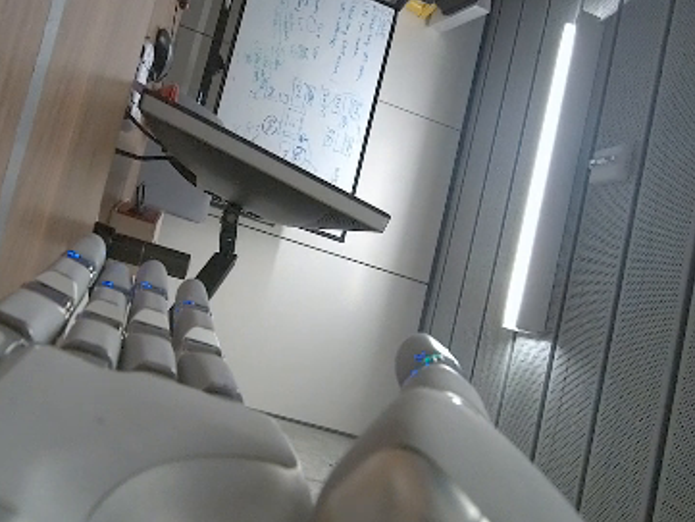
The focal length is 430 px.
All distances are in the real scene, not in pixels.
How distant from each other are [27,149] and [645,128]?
78.12 inches

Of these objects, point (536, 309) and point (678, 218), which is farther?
point (536, 309)

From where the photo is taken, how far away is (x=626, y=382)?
63.39 inches

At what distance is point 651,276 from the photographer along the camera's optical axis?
5.363 ft

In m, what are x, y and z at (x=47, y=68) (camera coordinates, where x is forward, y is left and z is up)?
(0.228, 0.184, 0.111)

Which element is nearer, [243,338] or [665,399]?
[665,399]

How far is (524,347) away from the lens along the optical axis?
6.489ft

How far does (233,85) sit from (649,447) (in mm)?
1982

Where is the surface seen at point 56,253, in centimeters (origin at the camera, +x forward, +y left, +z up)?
(32.8, 25.7, 0.7)

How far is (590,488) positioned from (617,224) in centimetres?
82.8

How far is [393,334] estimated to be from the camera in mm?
2602

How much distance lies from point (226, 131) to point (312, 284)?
1.912 meters

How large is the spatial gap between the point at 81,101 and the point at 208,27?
199.5 centimetres

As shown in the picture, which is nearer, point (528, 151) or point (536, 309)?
point (536, 309)

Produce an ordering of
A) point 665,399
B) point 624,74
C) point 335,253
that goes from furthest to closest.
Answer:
point 335,253 > point 624,74 > point 665,399

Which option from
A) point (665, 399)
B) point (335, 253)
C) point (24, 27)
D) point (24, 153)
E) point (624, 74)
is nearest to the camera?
point (24, 27)

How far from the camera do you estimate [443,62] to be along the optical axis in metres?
2.708

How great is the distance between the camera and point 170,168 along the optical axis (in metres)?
1.496

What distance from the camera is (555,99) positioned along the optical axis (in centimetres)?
199.4

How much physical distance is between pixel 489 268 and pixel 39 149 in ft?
7.197

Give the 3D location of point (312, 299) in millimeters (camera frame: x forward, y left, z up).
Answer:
(2430, 215, -201)

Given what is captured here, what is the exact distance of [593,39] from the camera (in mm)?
2027

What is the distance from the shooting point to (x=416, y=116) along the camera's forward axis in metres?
2.646
